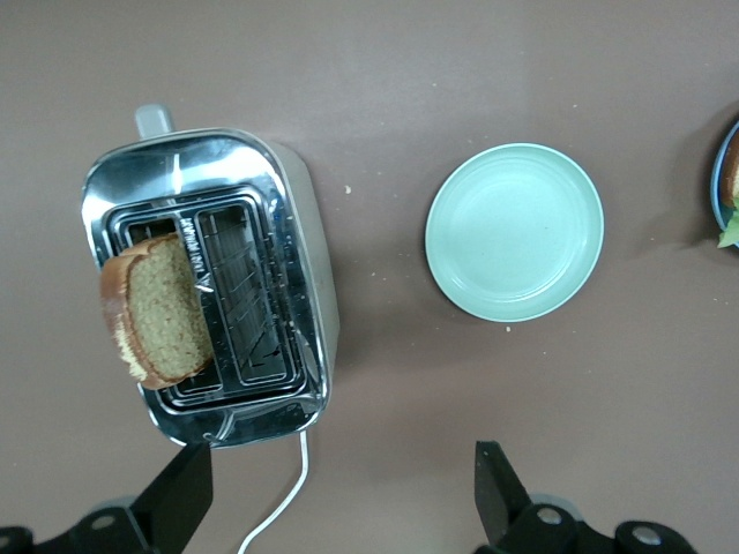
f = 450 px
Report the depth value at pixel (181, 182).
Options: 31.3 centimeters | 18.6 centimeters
31.3 centimeters
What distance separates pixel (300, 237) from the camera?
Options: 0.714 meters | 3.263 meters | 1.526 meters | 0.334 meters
0.334 meters
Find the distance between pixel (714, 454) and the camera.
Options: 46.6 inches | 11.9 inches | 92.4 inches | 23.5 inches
23.5 inches
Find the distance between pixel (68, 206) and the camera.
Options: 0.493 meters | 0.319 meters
0.493 meters
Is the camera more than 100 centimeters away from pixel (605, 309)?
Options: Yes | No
No
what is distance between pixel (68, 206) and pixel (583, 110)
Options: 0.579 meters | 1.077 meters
0.579 meters
